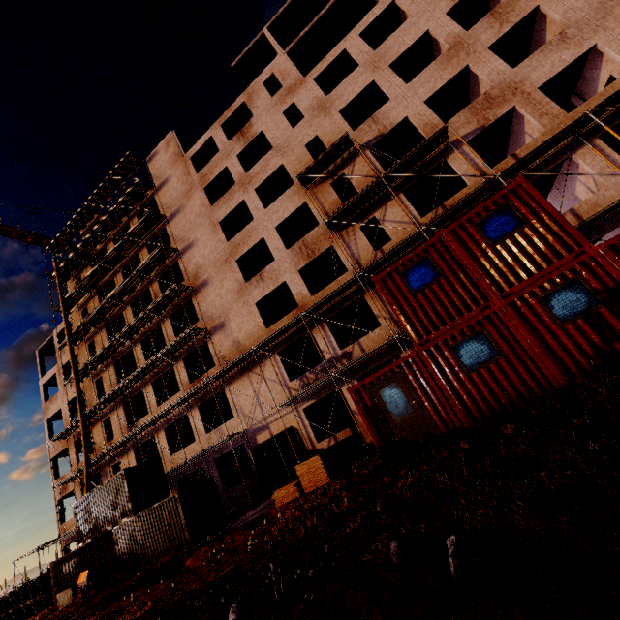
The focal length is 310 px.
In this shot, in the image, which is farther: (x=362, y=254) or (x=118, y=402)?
(x=118, y=402)

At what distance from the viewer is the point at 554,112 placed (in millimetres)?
15375

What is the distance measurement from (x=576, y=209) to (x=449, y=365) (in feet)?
39.3

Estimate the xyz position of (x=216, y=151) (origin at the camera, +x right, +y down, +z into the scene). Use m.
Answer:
(-8.77, -14.87, 29.09)

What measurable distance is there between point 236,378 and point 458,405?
16.5 m

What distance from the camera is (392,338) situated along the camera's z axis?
15633mm

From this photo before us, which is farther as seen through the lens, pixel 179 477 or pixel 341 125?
pixel 179 477

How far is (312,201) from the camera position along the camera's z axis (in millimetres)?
19094

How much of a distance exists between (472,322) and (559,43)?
17.7m

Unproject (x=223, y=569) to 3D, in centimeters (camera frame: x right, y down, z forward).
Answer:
(-217, 648, 775)

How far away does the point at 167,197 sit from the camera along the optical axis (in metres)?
28.6

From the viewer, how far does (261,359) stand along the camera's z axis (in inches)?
834

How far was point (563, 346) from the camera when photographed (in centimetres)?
759

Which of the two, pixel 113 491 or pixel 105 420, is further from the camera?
pixel 105 420

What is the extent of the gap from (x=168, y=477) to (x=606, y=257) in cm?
2737

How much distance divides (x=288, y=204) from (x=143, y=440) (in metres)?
21.9

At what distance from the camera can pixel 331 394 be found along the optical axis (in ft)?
79.7

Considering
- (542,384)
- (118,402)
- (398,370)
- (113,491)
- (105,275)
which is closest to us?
(542,384)

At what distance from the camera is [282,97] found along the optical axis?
23891 mm

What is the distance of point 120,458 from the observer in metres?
26.2

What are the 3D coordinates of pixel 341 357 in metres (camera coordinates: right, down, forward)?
(1.89, 2.87, 18.56)

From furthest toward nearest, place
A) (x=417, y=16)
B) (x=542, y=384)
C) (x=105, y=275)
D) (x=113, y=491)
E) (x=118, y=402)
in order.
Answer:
1. (x=105, y=275)
2. (x=118, y=402)
3. (x=417, y=16)
4. (x=113, y=491)
5. (x=542, y=384)

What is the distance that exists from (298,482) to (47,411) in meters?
33.9
